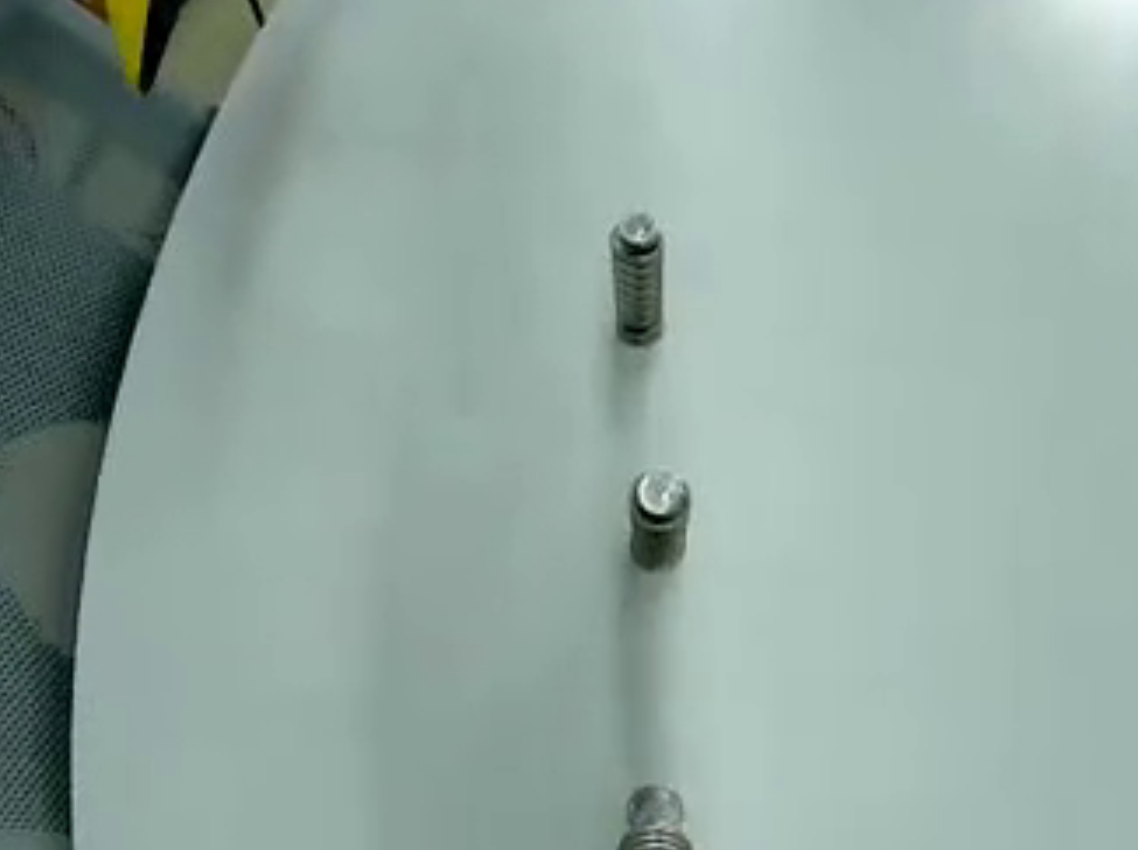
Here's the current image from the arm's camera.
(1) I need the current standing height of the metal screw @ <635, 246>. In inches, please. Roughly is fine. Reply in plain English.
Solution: It's 2in tall.
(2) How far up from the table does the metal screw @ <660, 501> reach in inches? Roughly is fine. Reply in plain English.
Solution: I'd say 2in.
